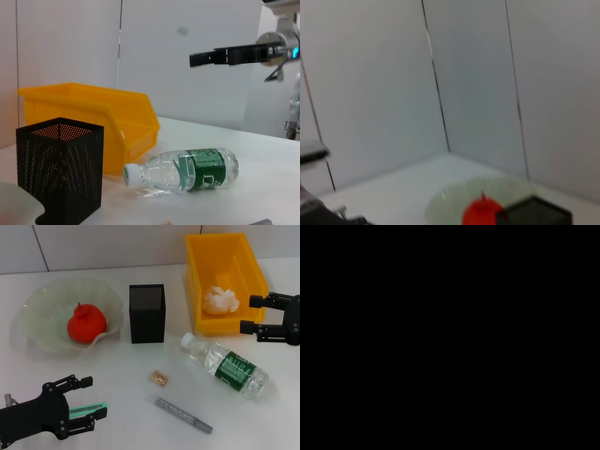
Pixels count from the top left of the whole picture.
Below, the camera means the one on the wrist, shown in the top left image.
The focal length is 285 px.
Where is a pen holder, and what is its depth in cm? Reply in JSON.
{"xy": [61, 173], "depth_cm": 30.5}
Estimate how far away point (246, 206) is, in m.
0.413
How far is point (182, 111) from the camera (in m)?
0.881
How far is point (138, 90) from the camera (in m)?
0.918
